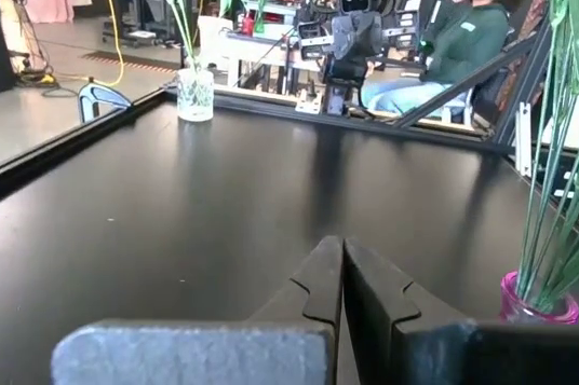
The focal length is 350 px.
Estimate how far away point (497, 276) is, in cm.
36.9
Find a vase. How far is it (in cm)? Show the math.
Position in the image: (196, 79)
Edges: (195, 69), (195, 121)
Apparent span = 121 − 69 = 52 px
True span ≈ 9.2 cm
Distance = focal length × true span / apparent span = 350 × 9.2 / 52 = 61.9 cm
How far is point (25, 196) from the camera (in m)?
0.38
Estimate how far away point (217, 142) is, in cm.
57.9
